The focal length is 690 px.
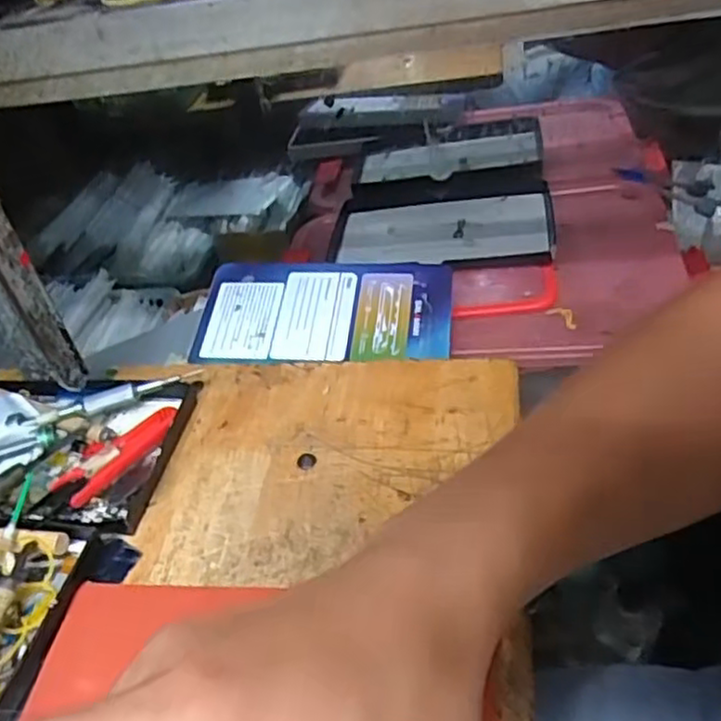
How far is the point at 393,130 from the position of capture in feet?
2.34

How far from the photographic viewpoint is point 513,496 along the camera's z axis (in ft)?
0.80

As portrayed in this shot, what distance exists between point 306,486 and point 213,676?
0.21m

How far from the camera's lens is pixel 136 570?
35.9 centimetres

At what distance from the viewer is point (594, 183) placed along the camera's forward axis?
59.3 cm

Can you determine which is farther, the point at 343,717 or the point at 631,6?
the point at 631,6

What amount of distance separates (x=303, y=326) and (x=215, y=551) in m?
0.18

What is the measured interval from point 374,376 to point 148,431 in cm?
14.1

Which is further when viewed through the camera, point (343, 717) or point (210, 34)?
point (210, 34)

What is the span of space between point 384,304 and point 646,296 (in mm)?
186

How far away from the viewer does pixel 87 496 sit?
38.4cm

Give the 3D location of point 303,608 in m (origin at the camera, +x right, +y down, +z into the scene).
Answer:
(-0.016, 0.069, 0.199)

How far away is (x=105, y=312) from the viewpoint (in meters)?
0.70

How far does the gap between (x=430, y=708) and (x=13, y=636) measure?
235 mm

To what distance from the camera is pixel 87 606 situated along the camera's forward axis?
0.34m

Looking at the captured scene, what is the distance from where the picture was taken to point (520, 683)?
29.2cm

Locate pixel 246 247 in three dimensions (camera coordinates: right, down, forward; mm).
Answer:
(-121, -120, 725)

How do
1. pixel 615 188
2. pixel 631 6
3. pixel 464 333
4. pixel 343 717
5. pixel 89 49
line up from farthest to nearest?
pixel 615 188
pixel 464 333
pixel 89 49
pixel 631 6
pixel 343 717

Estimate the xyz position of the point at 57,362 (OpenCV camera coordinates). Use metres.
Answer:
(-0.201, 0.001, 0.452)

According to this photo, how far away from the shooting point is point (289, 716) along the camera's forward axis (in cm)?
17.1

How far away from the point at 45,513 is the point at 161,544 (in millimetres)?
69

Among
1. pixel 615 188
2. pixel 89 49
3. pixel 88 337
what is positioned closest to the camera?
pixel 89 49
